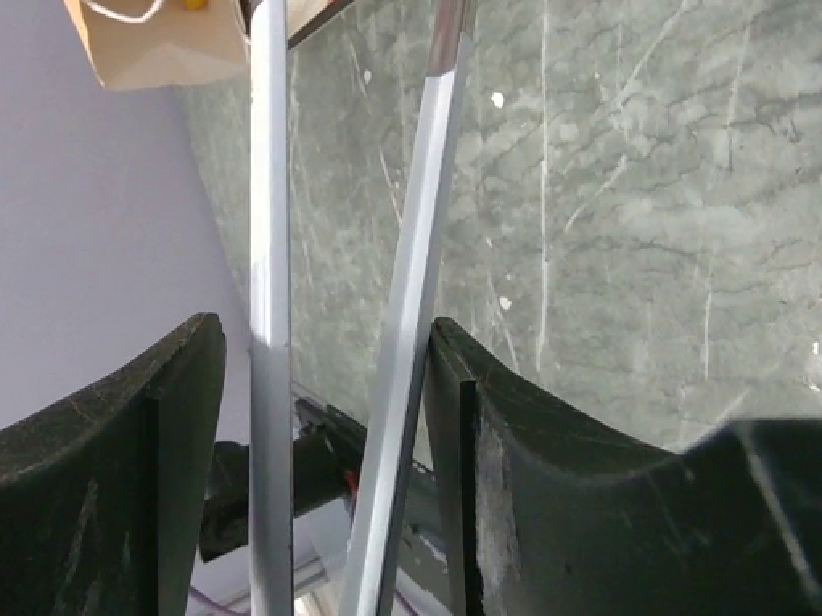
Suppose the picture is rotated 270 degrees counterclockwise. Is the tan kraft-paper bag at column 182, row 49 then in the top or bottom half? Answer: Top.
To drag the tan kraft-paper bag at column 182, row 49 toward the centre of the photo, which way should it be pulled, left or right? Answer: Right.
